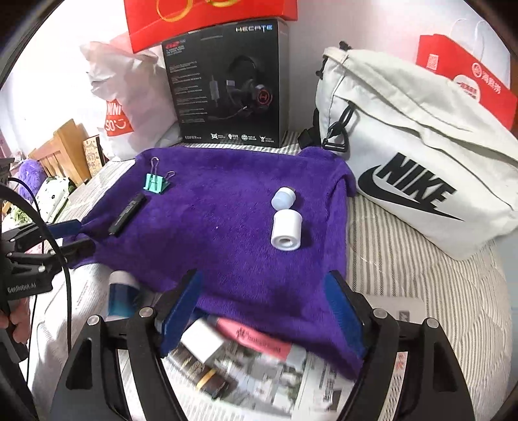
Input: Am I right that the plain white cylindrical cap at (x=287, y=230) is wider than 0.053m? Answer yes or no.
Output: no
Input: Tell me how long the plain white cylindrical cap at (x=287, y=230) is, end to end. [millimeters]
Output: 42mm
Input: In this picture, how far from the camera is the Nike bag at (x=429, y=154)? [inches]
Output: 5.9in
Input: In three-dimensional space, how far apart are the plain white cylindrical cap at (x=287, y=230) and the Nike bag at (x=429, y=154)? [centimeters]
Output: 17.8cm
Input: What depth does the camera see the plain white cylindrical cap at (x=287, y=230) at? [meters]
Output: 0.185m
